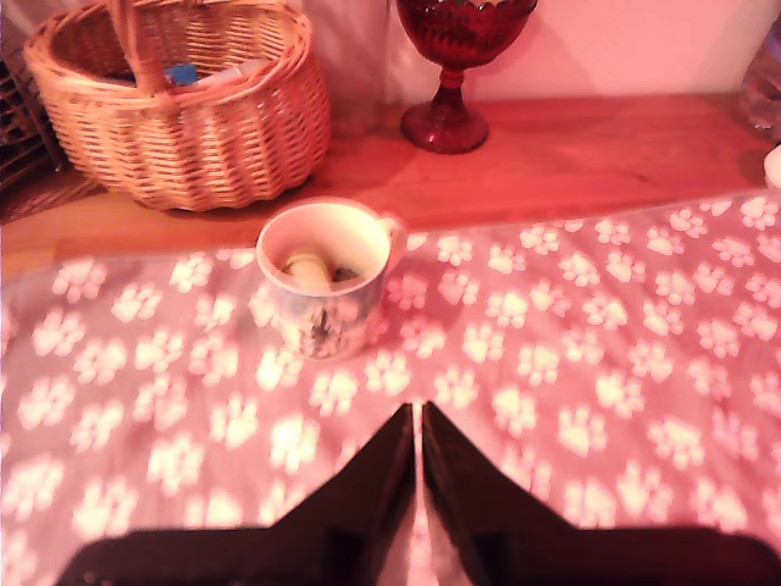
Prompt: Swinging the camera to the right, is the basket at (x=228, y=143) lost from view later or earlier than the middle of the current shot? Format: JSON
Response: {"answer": "earlier"}

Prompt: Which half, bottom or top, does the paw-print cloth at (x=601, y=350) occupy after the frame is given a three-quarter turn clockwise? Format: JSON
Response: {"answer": "top"}

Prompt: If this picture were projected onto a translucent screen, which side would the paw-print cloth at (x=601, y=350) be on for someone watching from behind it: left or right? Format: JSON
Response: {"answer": "left"}

